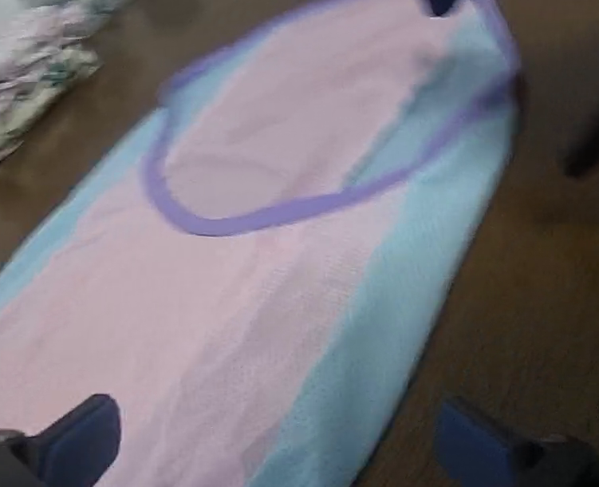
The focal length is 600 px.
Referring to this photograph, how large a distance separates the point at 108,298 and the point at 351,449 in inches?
6.70

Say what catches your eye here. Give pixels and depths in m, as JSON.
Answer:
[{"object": "brown table", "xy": [535, 285], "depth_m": 0.212}, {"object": "sleeveless garment", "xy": [216, 293], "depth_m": 0.278}]

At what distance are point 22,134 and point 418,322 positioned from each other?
504 mm

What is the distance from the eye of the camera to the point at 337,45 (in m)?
0.394

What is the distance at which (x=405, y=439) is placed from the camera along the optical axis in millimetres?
193

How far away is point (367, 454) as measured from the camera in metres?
0.195

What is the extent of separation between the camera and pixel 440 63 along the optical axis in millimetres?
333

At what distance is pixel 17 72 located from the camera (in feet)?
1.817

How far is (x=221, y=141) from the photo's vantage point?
1.217ft

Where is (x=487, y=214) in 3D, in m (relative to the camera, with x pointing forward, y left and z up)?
(0.245, -0.080, 0.013)

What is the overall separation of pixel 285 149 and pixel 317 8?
0.612ft

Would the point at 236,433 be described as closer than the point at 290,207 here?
Yes

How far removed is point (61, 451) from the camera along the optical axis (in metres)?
0.109

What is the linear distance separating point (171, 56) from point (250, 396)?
39.4 centimetres

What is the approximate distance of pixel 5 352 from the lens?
31.5cm

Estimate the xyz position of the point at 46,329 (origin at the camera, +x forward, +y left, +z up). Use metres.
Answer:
(0.313, 0.143, -0.048)

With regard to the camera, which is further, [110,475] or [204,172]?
[204,172]

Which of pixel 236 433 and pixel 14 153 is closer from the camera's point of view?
pixel 236 433
